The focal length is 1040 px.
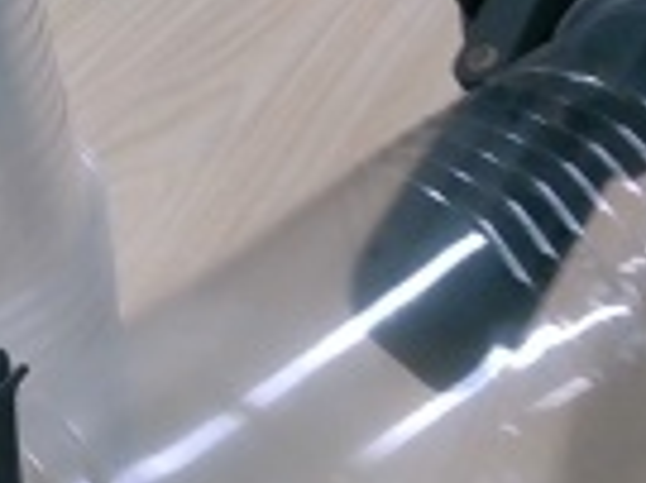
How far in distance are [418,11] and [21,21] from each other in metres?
0.314

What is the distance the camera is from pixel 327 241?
0.139 metres

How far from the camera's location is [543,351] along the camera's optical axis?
0.125 metres

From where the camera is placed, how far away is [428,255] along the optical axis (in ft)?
0.431

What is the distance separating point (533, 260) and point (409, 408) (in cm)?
2.4

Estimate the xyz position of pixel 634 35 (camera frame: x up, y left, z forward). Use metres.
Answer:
(0.027, -0.041, 0.142)

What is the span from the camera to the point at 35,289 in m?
0.169

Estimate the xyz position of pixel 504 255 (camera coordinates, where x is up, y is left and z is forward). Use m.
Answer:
(-0.002, -0.022, 0.128)

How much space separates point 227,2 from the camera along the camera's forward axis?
0.455 metres

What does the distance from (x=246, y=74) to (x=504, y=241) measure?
29.1 cm

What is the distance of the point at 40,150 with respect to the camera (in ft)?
0.548

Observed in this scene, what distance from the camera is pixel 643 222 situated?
127mm

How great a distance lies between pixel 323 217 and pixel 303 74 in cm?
27.4

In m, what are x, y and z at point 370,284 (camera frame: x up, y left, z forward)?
(-0.006, -0.006, 0.132)

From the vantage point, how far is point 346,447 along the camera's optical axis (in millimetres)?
123

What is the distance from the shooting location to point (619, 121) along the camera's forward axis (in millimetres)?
133
